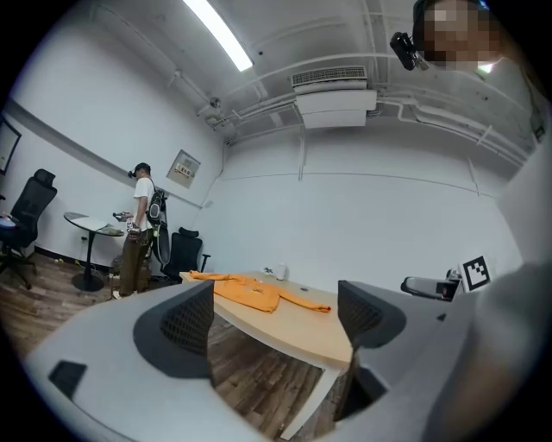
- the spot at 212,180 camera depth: 2397 mm.
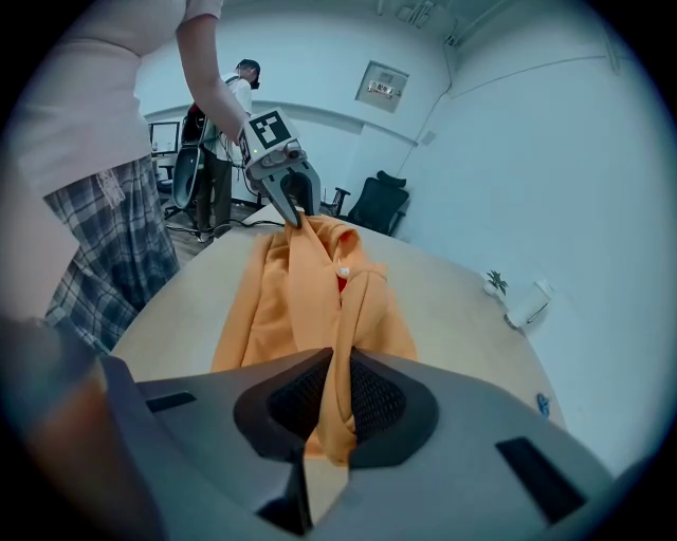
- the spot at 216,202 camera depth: 1048 mm.
